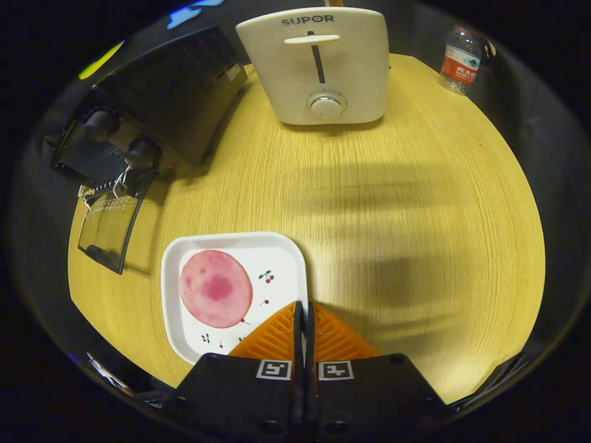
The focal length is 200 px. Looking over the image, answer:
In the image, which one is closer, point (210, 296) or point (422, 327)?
point (422, 327)

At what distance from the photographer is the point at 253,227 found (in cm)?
17.5

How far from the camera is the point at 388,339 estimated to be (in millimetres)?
108

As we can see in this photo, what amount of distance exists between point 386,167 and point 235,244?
0.527 ft

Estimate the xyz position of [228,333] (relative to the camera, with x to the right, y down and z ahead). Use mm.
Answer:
(-61, 111, 139)

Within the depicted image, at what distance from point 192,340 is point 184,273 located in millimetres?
81

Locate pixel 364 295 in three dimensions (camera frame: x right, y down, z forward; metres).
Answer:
(0.049, 0.062, 0.129)

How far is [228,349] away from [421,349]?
0.162 metres

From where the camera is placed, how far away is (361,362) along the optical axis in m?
0.059

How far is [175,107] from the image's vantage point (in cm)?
13.5

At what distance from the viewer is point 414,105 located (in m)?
0.194

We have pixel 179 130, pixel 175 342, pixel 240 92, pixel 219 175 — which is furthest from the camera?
pixel 240 92

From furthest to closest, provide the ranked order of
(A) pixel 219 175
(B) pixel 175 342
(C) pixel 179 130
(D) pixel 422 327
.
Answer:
1. (A) pixel 219 175
2. (C) pixel 179 130
3. (B) pixel 175 342
4. (D) pixel 422 327

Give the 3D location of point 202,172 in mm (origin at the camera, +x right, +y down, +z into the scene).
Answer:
(-117, -70, 222)

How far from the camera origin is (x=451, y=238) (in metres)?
0.125

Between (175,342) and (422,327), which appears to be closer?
(422,327)

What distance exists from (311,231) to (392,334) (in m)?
0.116

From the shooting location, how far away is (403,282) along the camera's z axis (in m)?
0.125

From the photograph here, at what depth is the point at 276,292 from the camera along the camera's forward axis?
0.146 meters

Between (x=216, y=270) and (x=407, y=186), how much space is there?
0.191 meters

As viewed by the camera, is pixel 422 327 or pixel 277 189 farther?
pixel 277 189

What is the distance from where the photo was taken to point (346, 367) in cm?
5.6
